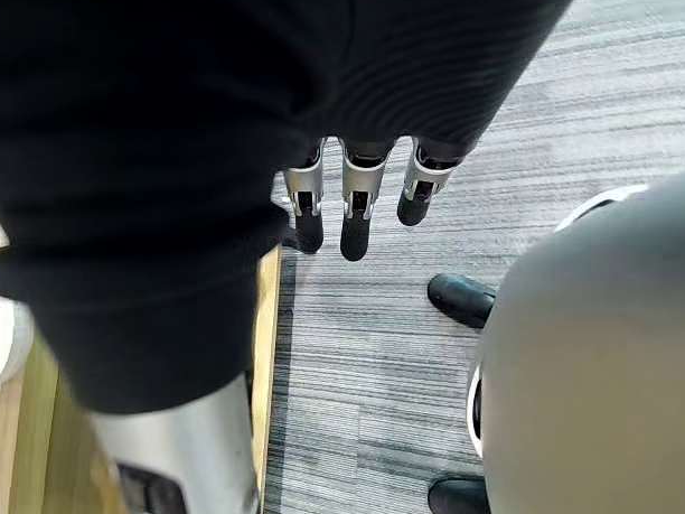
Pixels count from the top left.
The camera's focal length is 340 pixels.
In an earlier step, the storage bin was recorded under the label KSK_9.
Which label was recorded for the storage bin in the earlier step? The storage bin was recorded under the label KSK_9.
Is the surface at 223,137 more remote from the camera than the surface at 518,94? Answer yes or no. no
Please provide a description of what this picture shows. The picture shows three black-tipped mechanical fingers extending from a dark robotic hand above a grey striped floor, with a wooden surface at the lower left and a smooth grey form at the right.
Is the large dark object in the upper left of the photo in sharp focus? No, it appears blurred.
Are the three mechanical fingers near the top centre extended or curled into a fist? They are extended.
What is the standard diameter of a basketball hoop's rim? The standard inside diameter of a basketball rim is 18 inches, or about 46 centimetres.
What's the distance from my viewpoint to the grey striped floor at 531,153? around 55.2 cm
